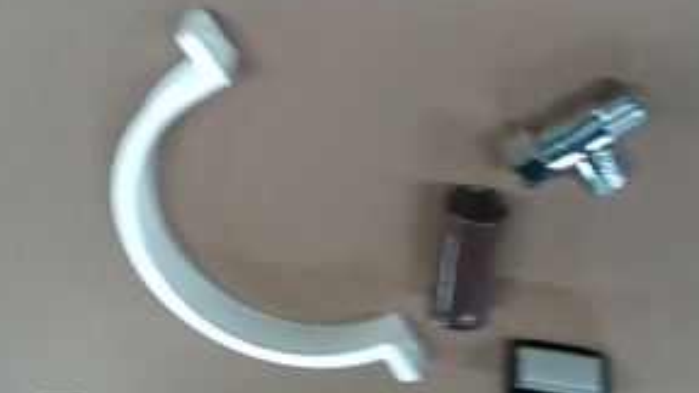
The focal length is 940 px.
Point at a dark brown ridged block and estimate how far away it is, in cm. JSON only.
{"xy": [467, 253], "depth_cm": 41.2}
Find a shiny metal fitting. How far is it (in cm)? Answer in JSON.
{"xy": [581, 139], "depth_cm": 39.2}
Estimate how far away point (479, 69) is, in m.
0.401
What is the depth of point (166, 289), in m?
0.437
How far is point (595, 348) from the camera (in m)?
0.462
